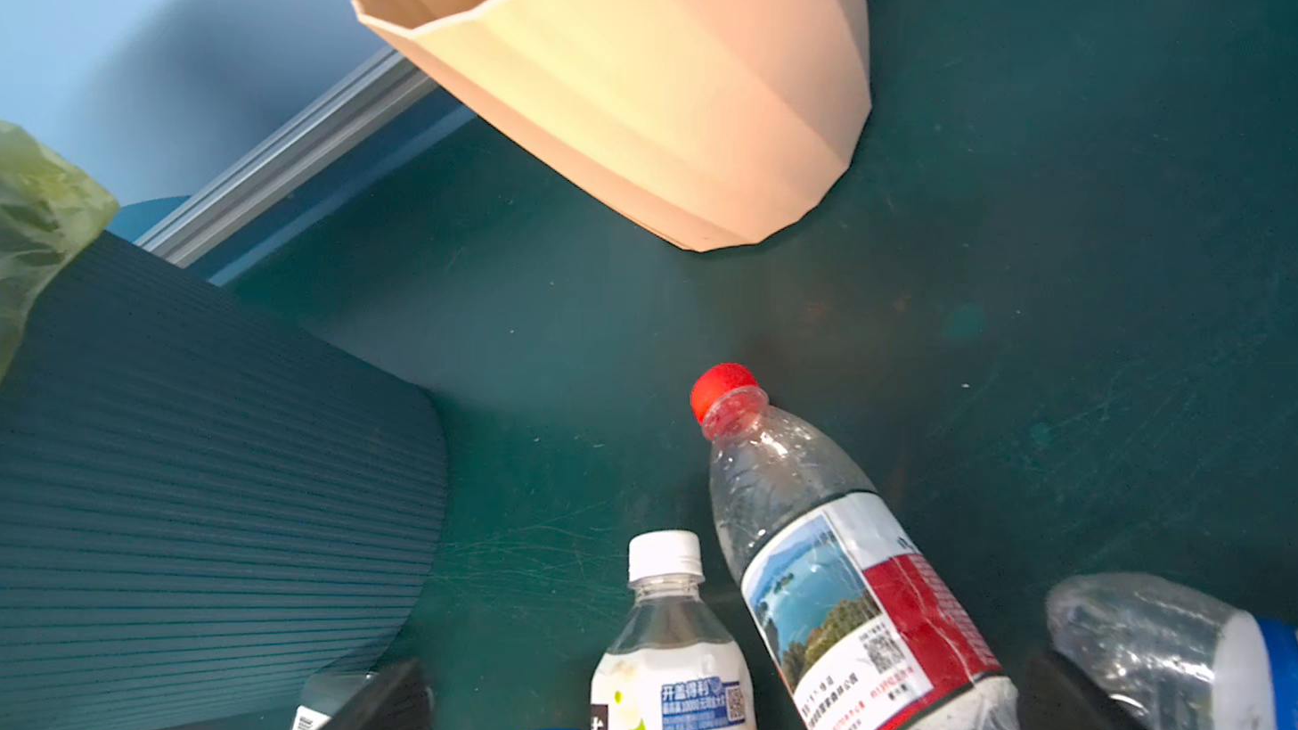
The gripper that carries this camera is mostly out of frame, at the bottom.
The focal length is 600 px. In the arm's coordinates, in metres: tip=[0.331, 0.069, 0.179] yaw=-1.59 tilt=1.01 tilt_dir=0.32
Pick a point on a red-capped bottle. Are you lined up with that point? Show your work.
Red-capped bottle: at (896, 682)
Going straight down, the gripper lands at: (854, 682)
Gap right in the picture ≈ 0.012 m
Gap up in the picture ≈ 0.000 m
Picture right, in the arm's axes = (cos(yaw), sin(yaw)) = (cos(-1.59), sin(-1.59)) = (-0.019, -1.000)
Picture up, in the arm's axes = (-sin(yaw), cos(yaw)) = (1.000, -0.019)
Move = gap right × picture right + gap up × picture up = 0.012 × (-0.019, -1.000) + 0.000 × (1.000, -0.019) = (0.000, -0.012) m
Goal = tip + move = (0.331, 0.069) + (0.000, -0.012) = (0.331, 0.057) m
Length of the move = √(0.000² + (-0.012)²) = 0.012 m
Lined up (within 0.02 m)? 0.012 < 0.02, so yes
